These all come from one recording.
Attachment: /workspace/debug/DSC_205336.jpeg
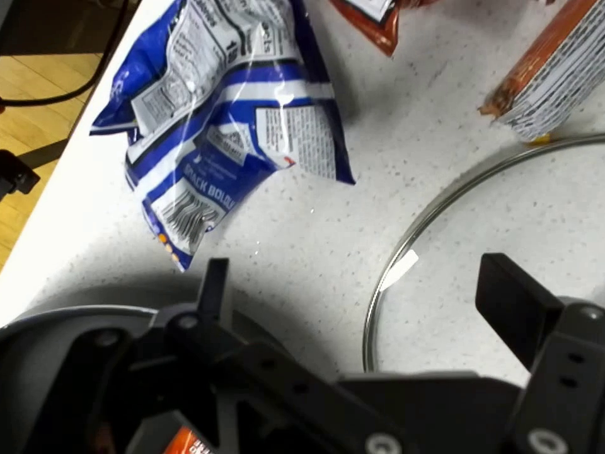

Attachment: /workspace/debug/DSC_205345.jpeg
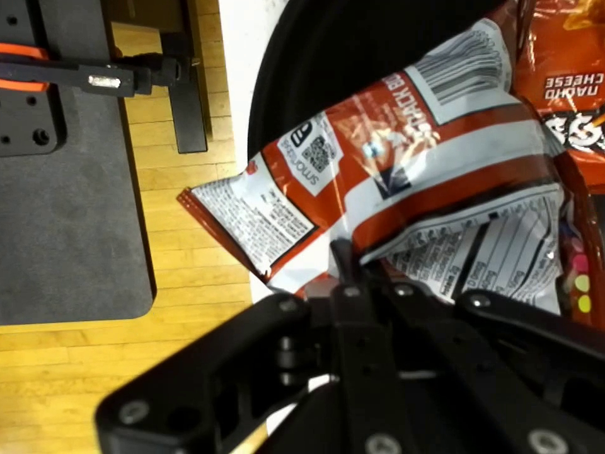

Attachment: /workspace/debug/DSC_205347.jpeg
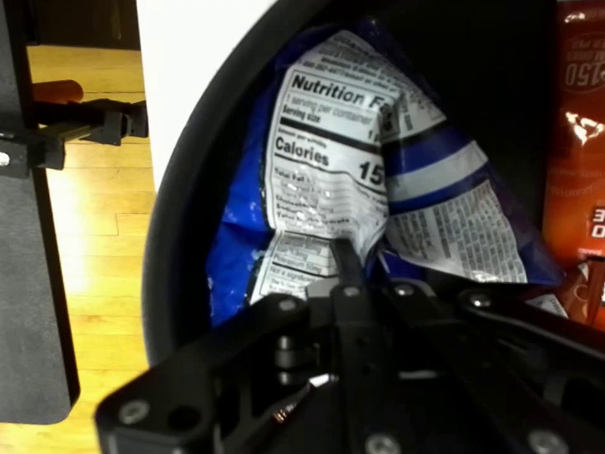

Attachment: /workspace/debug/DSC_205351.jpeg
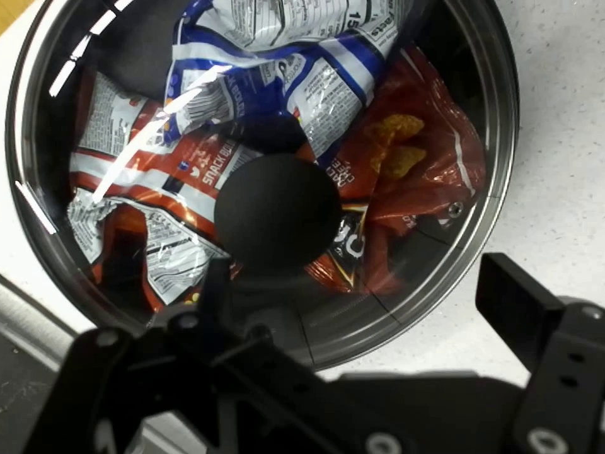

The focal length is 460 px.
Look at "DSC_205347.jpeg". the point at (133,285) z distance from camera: 123.7cm.
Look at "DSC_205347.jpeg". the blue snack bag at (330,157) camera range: 15.4cm.
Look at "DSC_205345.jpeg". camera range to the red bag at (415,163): 15.7cm.
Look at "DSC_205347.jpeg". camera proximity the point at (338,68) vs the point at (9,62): The point at (338,68).
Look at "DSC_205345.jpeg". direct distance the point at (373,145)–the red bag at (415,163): 1.5cm.
